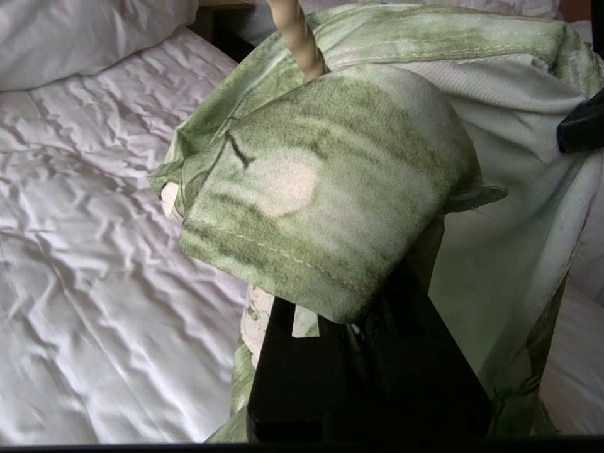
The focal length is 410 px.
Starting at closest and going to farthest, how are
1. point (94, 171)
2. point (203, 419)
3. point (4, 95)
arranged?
point (203, 419) < point (94, 171) < point (4, 95)

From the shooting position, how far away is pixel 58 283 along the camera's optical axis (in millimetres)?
466

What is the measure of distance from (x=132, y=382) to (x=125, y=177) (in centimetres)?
33.5

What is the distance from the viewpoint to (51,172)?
1.949 ft

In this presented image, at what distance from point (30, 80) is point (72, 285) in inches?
19.21

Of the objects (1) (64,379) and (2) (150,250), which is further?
(2) (150,250)

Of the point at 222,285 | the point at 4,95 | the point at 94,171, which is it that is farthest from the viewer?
the point at 4,95

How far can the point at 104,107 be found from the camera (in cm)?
74.2

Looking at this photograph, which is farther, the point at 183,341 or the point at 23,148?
the point at 23,148

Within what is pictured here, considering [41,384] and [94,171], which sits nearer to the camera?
[41,384]

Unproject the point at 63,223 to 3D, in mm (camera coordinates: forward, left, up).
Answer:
(529, 316, 4)

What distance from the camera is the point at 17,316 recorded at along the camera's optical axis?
42.5 cm

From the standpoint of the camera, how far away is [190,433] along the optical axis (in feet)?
1.228

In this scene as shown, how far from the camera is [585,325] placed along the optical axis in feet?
1.785

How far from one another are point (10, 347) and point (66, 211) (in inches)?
7.98

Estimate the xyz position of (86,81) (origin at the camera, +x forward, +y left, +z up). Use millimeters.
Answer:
(796, 428, 287)

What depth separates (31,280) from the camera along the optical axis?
1.505 ft

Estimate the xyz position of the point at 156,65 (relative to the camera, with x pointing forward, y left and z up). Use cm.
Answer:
(89.1, 32.1, 35.6)

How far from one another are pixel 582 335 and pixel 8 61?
3.267 ft

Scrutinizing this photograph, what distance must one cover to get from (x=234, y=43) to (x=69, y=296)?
163.0cm

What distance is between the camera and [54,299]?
0.448m

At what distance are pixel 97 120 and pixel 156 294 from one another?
40.2 cm

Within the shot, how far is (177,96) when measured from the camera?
2.664 ft
